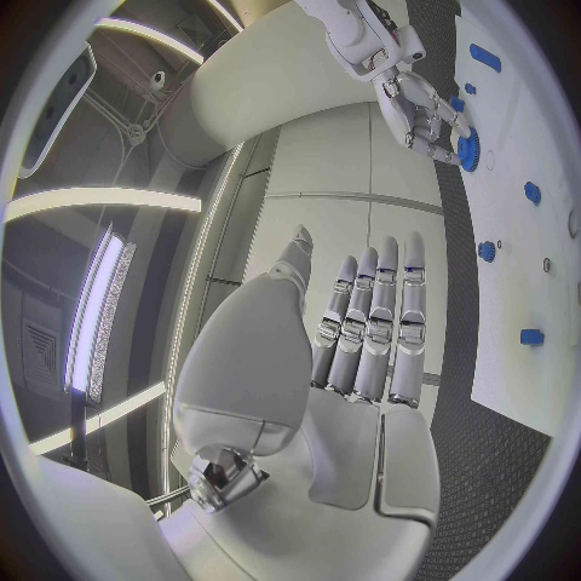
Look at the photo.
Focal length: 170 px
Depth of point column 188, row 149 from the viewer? 1.37 m
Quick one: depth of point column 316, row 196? 1.10 m
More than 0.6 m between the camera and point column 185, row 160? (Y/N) Y
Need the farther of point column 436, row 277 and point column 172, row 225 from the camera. point column 172, row 225
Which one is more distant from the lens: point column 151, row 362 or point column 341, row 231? point column 151, row 362
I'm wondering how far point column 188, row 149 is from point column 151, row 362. 1.93 m
